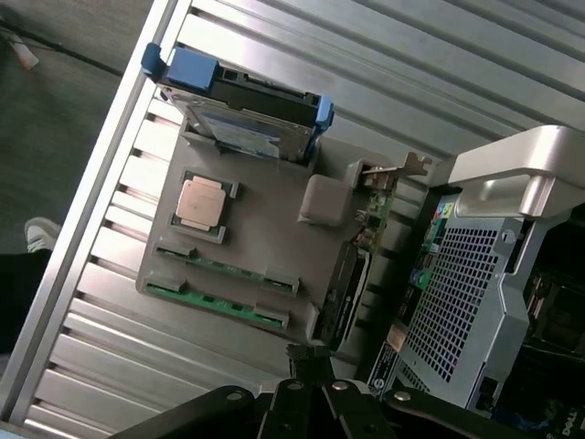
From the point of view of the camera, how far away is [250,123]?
0.243 meters

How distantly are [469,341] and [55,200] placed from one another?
4.380ft

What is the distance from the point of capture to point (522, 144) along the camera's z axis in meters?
0.235

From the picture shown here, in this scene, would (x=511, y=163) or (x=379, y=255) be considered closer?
(x=511, y=163)

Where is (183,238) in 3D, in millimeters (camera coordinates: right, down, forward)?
(-110, 15, 365)

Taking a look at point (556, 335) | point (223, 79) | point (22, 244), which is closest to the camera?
point (223, 79)

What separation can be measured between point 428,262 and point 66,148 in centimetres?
127.2

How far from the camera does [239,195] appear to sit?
369 mm

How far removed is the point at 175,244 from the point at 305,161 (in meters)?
0.151

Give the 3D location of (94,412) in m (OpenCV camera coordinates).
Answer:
(-0.206, 0.198, 0.372)

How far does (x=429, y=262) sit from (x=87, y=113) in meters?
1.261

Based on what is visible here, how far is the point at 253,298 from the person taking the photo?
0.368 m

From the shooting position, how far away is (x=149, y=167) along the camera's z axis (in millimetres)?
373

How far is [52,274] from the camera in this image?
1.213 feet

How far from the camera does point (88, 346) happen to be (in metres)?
0.372

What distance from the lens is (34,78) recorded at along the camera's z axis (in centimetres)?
120.8

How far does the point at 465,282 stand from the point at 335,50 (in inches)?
10.54

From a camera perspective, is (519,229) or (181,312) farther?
(181,312)

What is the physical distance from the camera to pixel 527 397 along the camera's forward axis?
1.207ft

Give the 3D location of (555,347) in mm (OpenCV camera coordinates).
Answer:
(271, 128, 365)

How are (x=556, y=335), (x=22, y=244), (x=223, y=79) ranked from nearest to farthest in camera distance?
(x=223, y=79), (x=556, y=335), (x=22, y=244)

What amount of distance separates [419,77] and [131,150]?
0.315 metres

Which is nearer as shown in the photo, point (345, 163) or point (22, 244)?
point (345, 163)
